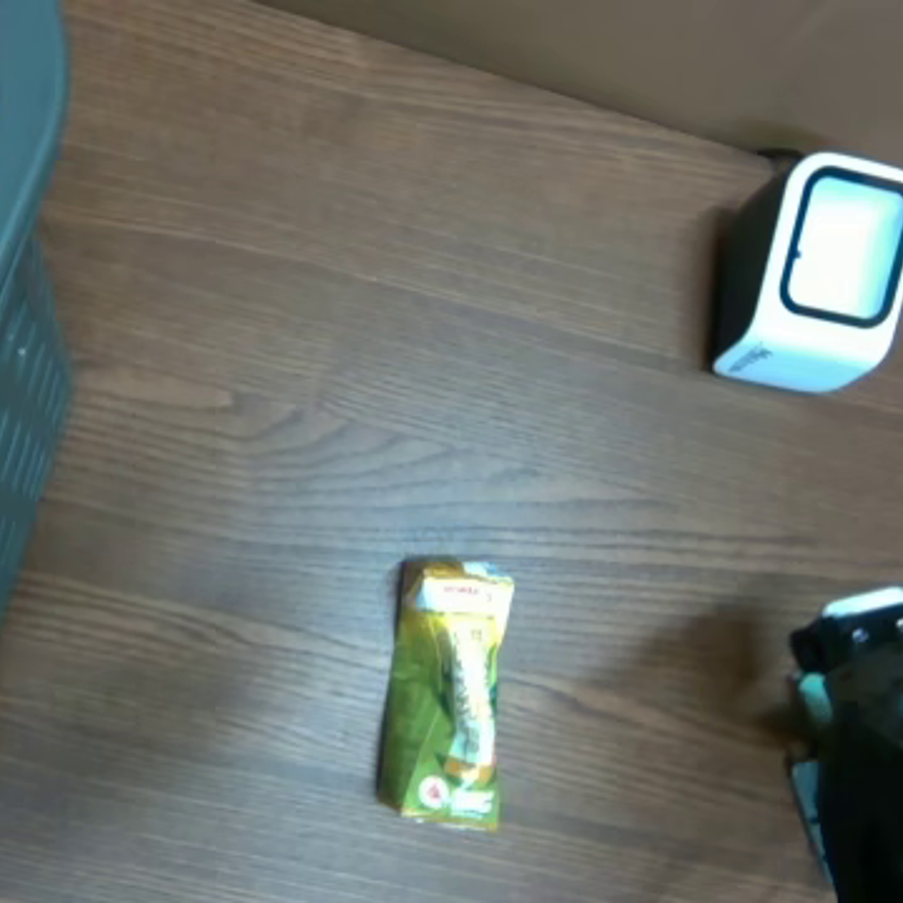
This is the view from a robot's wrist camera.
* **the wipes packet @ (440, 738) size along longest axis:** 13 centimeters.
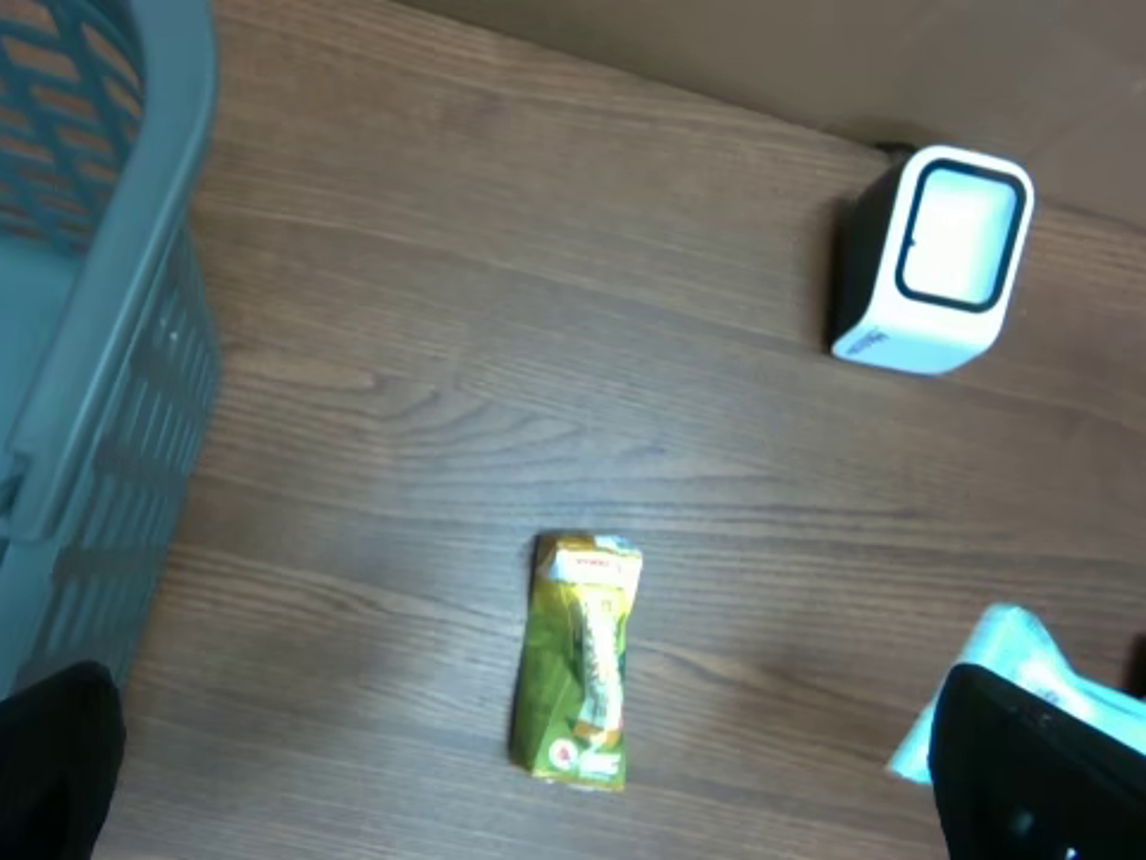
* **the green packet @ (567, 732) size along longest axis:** 13 centimeters.
